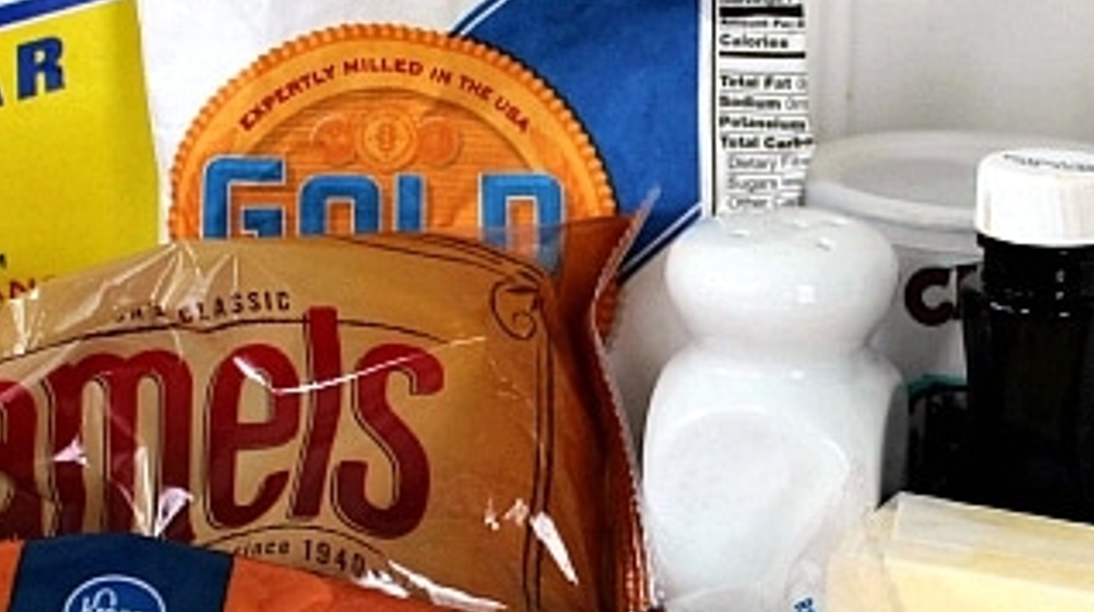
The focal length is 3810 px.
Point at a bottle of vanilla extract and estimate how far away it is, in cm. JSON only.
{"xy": [1044, 342], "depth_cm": 64.0}
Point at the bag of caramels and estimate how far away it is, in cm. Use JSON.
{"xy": [149, 421], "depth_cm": 66.5}
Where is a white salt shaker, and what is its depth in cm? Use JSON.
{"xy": [768, 403], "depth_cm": 65.1}
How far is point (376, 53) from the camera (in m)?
0.692
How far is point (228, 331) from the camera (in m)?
0.671
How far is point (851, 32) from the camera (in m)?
0.743
